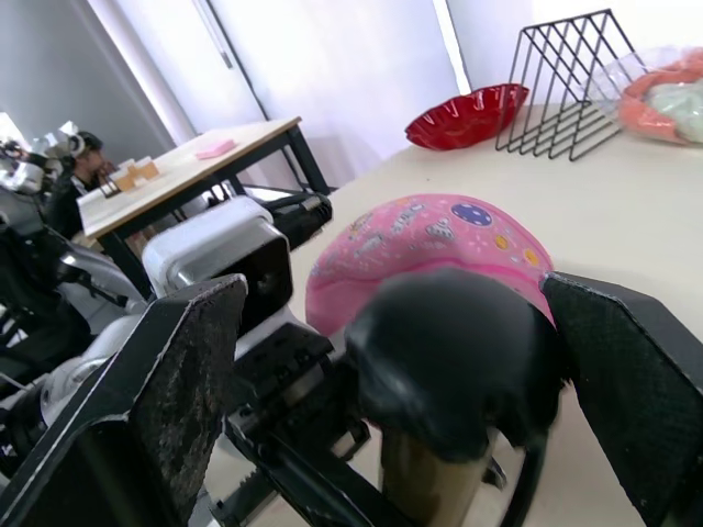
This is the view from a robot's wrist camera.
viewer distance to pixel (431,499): 102 millimetres
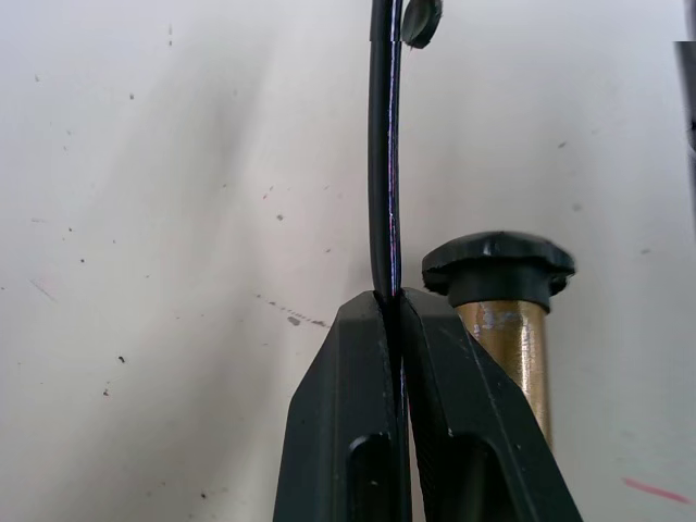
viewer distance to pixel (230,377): 142 millimetres
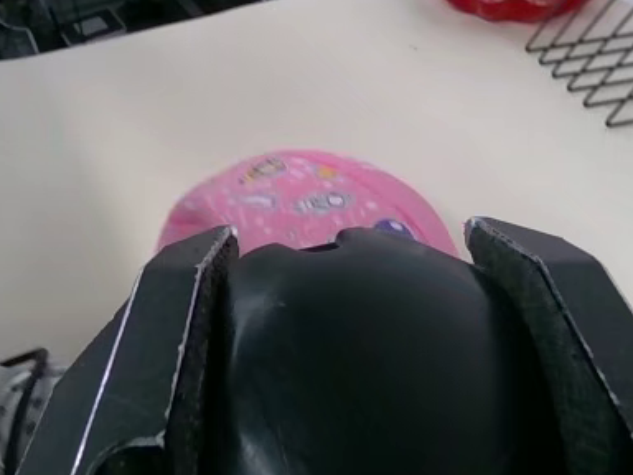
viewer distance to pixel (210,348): 76 millimetres
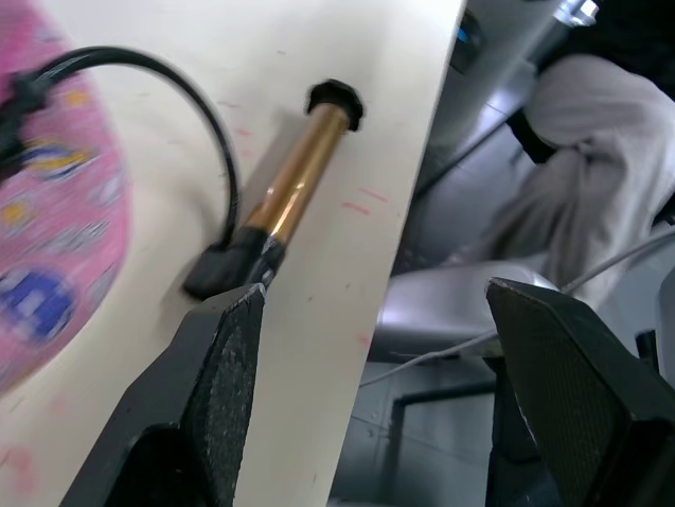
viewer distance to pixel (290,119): 333 millimetres
